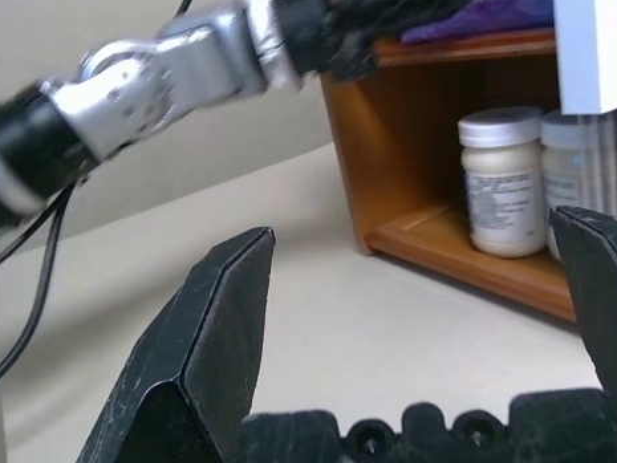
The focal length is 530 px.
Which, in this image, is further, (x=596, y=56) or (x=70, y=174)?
(x=70, y=174)

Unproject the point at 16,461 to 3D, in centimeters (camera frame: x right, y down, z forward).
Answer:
(-14.5, 11.4, 27.9)

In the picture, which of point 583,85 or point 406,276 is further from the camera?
point 406,276

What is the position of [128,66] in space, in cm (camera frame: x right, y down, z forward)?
(-9.5, -8.7, 27.9)

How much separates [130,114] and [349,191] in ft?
0.608

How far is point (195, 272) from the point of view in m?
0.088

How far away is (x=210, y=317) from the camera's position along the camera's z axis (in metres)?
0.078

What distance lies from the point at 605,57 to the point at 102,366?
0.336 meters

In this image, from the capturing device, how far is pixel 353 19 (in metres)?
0.281

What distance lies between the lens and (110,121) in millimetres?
281

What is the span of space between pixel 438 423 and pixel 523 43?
244 mm

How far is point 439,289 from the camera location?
0.368m

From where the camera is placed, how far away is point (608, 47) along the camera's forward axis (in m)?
0.209

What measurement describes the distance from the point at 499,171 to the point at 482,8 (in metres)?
0.098

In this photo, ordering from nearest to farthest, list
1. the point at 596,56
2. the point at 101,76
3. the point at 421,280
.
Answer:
the point at 596,56, the point at 101,76, the point at 421,280

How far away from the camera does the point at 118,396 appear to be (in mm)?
68

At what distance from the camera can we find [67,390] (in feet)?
1.091

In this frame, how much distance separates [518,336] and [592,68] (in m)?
0.155

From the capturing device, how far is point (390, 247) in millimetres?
402

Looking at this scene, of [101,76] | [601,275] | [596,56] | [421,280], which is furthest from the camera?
[421,280]

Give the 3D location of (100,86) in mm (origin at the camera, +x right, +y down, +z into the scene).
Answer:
(-107, -75, 275)

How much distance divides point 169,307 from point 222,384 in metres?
0.014

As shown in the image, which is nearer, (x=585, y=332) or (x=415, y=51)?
(x=585, y=332)
